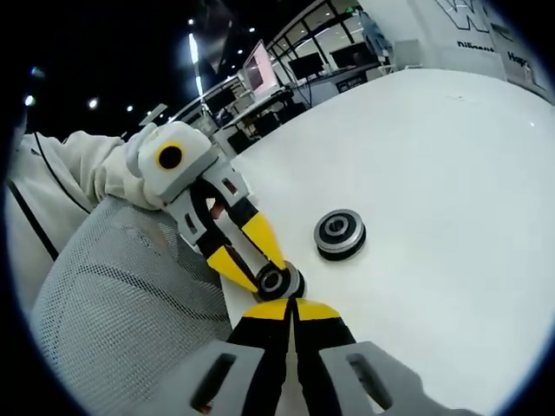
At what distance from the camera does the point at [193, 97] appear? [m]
3.844 m
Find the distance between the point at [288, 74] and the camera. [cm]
344.6 cm
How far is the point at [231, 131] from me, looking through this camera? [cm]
350.8 cm
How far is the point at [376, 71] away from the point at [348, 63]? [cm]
96.8 cm
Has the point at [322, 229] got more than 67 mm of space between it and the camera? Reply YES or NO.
YES
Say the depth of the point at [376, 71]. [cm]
154.8 cm
